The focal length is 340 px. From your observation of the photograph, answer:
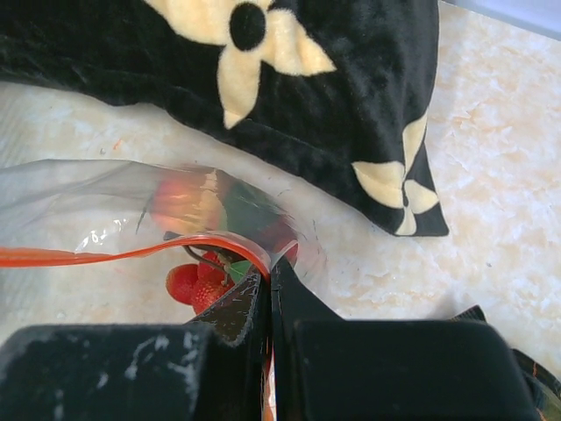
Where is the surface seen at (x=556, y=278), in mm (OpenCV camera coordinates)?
(318, 75, 391)

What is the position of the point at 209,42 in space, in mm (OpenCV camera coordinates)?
(-56, -135, 271)

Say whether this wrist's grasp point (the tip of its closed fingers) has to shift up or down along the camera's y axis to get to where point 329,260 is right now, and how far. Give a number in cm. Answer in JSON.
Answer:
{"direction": "down", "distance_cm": 3.1}

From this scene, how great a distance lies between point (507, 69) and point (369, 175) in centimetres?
30.8

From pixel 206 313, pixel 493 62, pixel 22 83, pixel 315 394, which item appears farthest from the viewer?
pixel 493 62

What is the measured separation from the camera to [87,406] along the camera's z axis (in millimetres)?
30

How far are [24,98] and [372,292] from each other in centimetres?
44.8

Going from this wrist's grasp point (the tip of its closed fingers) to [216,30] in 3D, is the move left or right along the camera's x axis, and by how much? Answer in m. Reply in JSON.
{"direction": "left", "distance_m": 0.046}

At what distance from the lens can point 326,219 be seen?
0.38 m

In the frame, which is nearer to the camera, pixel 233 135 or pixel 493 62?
pixel 233 135

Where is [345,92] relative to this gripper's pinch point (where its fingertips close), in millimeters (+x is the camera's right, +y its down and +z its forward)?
(57, -119, 131)

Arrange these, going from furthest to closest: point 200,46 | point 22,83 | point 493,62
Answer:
1. point 493,62
2. point 22,83
3. point 200,46

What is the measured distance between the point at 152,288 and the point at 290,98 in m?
0.23

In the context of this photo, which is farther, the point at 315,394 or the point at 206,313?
the point at 206,313

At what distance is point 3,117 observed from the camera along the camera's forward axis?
38.1 cm

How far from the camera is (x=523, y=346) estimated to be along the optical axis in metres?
0.37

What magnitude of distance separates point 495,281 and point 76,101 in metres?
0.52

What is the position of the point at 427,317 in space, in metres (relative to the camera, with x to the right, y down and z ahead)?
(0.158, 0.113, 0.368)

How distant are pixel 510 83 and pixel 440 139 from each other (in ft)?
0.46

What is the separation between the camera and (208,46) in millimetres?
272

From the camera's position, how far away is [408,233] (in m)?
0.34

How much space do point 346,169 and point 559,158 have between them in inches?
12.25

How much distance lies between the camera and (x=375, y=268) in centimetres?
37.6

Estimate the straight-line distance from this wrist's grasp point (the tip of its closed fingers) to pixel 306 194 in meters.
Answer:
0.25

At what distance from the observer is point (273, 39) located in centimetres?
26.7

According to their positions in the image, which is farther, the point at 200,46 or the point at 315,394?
the point at 200,46

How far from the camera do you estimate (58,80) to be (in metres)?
0.34
